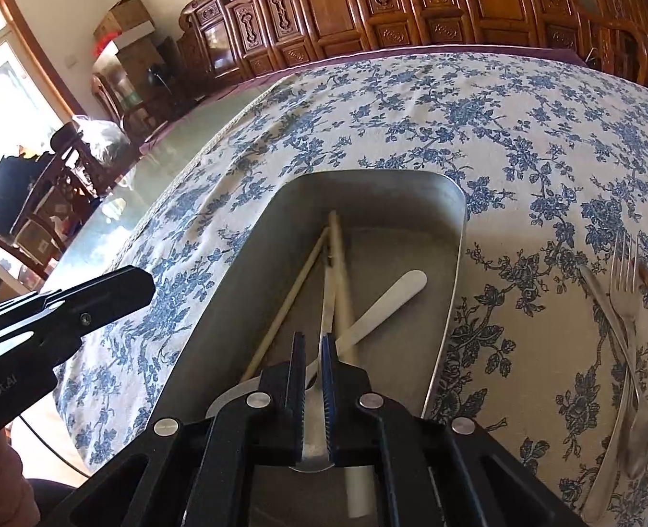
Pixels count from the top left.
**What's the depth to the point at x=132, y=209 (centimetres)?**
45.2

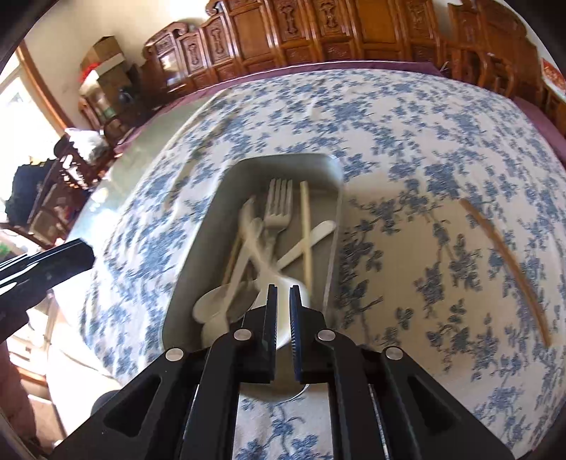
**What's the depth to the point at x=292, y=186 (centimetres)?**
23.2

